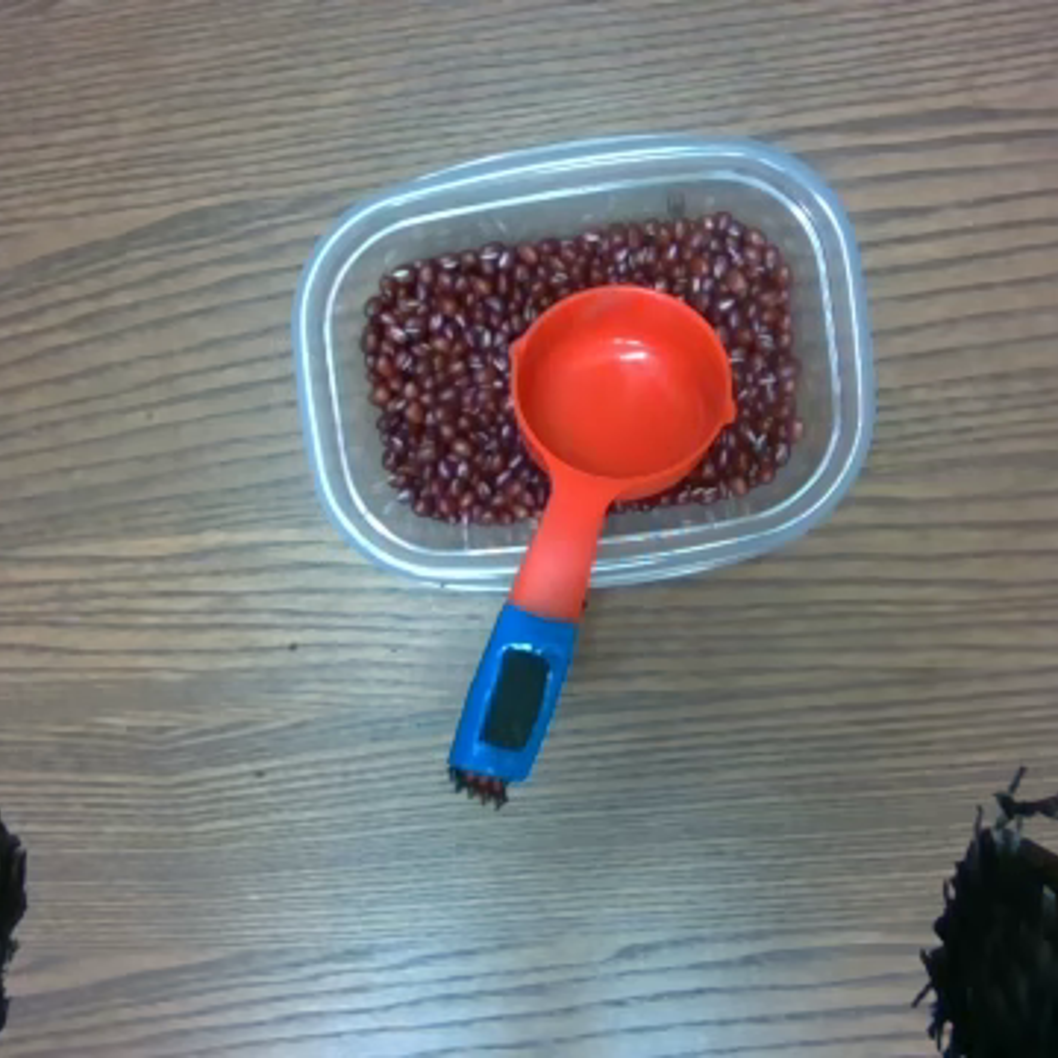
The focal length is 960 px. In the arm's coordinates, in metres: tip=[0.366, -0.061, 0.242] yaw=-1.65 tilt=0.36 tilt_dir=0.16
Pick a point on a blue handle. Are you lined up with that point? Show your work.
Blue handle: pixel (512, 700)
Going straight down, the gripper lands at: (553, 604)
Gap right in the picture ~ -0.010 m
Gap up in the picture ~ -0.025 m
Picture right, in the arm's axes = (cos(yaw), sin(yaw)) = (cos(-1.65), sin(-1.65)) = (-0.079, -0.997)
Picture up, in the arm's axes = (-sin(yaw), cos(yaw)) = (0.997, -0.079)
Move = gap right * picture right + gap up * picture up = -0.010 * (-0.079, -0.997) + (-0.025) * (0.997, -0.079) = (-0.024, 0.012) m
Goal = tip + move = (0.366, -0.061) + (-0.024, 0.012) = (0.342, -0.049) m
Length of the move = sqrt((-0.024)**2 + 0.012**2) = 0.027 m
Lined up (within 0.02 m)? 0.027 >= 0.02, so no
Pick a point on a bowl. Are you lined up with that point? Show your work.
Bowl: pixel (545, 192)
Going straight down, the gripper lands at: (553, 604)
Gap right in the picture ~ -0.004 m
Gap up in the picture ~ 0.115 m
Picture right, in the arm's axes = (cos(yaw), sin(yaw)) = (cos(-1.65), sin(-1.65)) = (-0.079, -0.997)
Picture up, in the arm's axes = (-sin(yaw), cos(yaw)) = (0.997, -0.079)
Move = gap right * picture right + gap up * picture up = -0.004 * (-0.079, -0.997) + 0.115 * (0.997, -0.079) = (0.115, -0.005) m
Goal = tip + move = (0.366, -0.061) + (0.115, -0.005) = (0.481, -0.066) m
Length of the move = sqrt(0.115**2 + (-0.005)**2) = 0.115 m
Lined up (within 0.02 m)? 0.115 >= 0.02, so no
